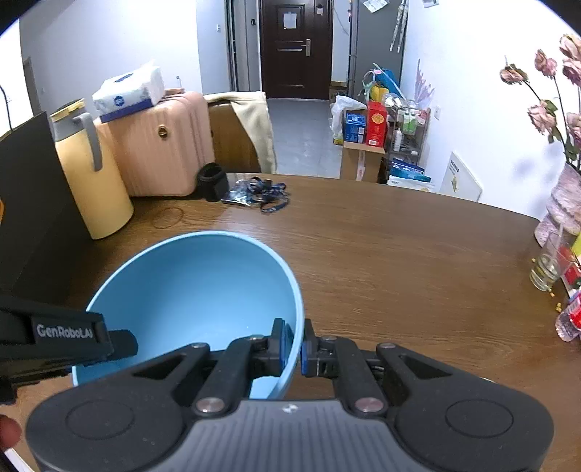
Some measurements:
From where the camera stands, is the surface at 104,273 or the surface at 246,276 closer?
The surface at 246,276.

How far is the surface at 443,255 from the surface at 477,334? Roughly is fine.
175mm.

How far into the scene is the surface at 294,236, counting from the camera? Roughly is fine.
498mm.

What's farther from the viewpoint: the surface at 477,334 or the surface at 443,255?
The surface at 443,255.

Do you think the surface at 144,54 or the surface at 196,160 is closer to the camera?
The surface at 196,160.

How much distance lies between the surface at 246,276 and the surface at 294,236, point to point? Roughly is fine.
328mm.

